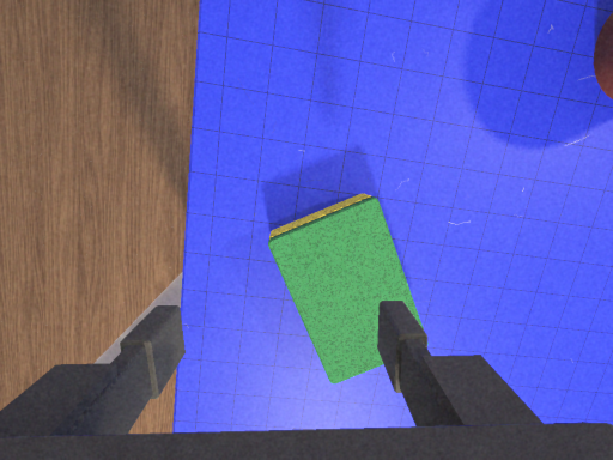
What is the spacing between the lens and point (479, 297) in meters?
0.217

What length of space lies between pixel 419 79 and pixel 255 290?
0.169 meters

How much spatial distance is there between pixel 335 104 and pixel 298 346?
0.164 meters

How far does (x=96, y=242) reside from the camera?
3.427ft

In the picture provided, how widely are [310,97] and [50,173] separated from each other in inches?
46.06

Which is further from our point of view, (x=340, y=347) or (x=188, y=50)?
(x=188, y=50)

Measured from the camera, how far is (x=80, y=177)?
3.270ft

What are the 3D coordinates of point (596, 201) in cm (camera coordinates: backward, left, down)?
(-20.7, -20.0, -1.9)

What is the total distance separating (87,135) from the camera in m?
0.971

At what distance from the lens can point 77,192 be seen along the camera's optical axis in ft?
3.298

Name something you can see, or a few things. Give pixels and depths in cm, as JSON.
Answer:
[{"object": "sponge", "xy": [341, 280], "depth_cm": 17.8}]

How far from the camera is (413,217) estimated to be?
0.201 meters

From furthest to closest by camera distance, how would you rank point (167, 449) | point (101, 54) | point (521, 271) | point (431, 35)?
1. point (101, 54)
2. point (521, 271)
3. point (431, 35)
4. point (167, 449)

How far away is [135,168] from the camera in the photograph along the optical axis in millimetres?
1002

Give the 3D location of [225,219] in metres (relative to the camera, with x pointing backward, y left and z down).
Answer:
(-0.193, 0.052, -0.007)

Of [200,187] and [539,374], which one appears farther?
[539,374]

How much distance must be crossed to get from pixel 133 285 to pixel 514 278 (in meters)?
1.175

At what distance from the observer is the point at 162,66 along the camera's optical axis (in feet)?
3.096
